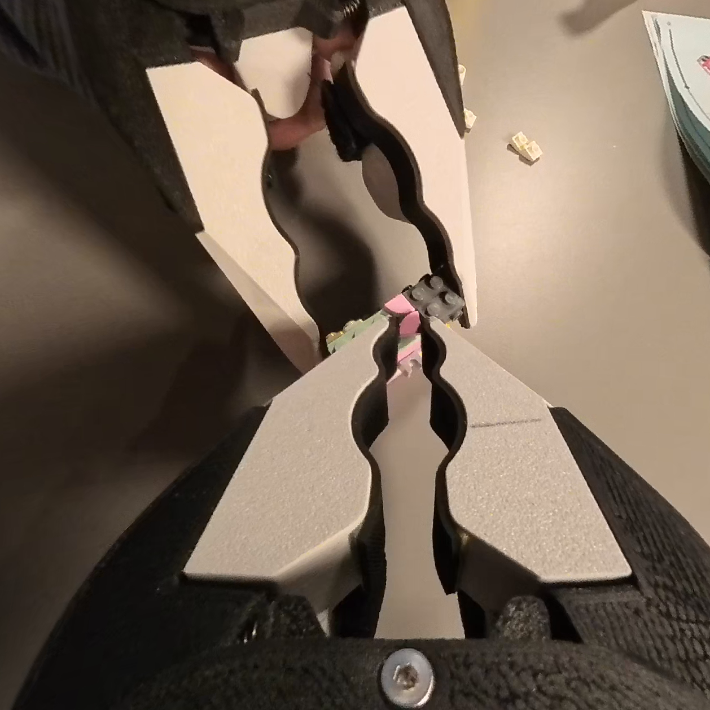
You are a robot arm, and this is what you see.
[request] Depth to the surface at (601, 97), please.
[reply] 9.7 in.
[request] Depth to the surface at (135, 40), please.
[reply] 4.8 in.
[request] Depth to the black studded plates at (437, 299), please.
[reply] 6.1 in.
